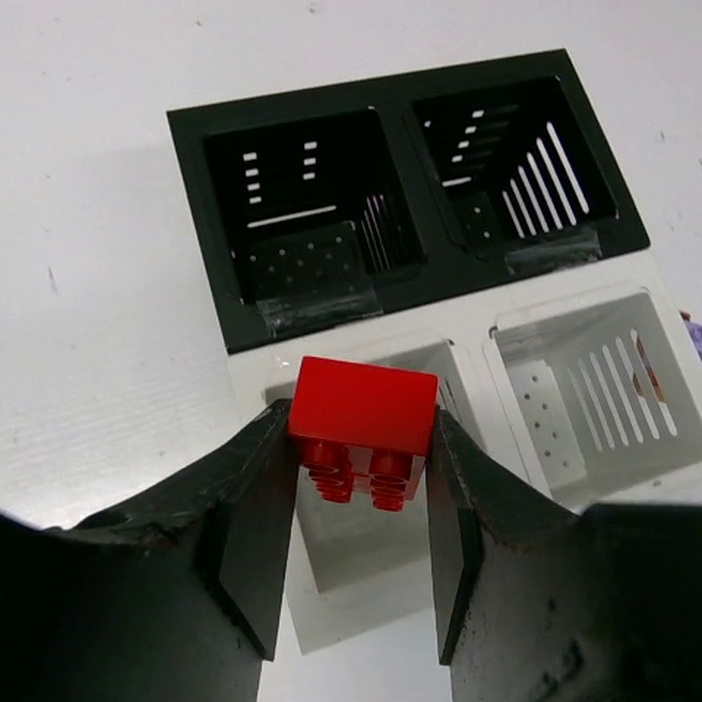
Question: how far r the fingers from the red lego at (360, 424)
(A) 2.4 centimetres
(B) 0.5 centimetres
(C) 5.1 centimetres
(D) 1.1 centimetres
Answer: A

